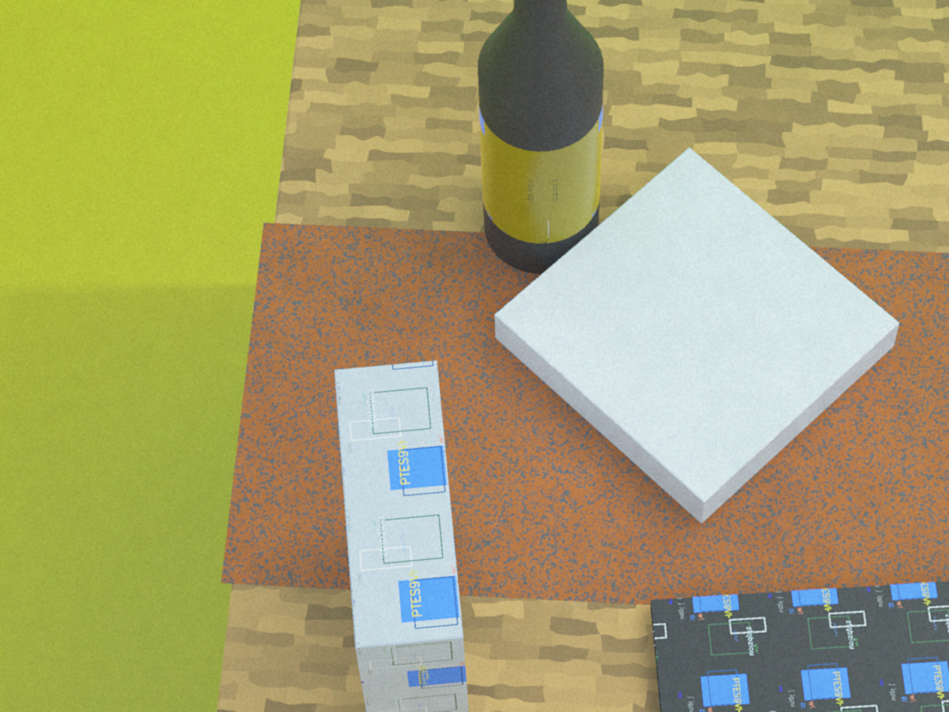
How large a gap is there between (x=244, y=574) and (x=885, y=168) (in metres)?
0.507

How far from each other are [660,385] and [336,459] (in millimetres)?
210

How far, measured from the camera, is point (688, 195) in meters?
1.741

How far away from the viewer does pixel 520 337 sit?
1695 millimetres

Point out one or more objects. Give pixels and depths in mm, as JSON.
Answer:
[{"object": "box", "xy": [695, 333], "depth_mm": 1693}]

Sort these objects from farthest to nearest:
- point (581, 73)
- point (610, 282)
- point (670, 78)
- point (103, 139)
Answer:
point (103, 139), point (670, 78), point (610, 282), point (581, 73)

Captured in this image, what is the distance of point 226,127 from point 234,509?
103.5 centimetres

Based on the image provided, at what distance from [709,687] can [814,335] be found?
0.240 m

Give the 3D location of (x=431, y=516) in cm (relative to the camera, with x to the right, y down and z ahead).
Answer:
(-2.3, 8.6, 142.9)

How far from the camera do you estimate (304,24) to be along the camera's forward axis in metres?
1.851

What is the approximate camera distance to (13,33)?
2.718 meters

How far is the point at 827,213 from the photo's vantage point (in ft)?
5.806

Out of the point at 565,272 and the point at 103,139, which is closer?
the point at 565,272

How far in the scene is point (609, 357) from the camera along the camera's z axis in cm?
168.7

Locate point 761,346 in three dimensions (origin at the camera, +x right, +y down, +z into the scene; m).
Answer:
(0.181, -0.006, 1.688)

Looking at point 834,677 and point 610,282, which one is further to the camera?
point 610,282

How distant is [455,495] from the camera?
5.513 feet

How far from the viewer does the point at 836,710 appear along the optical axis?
1.595m
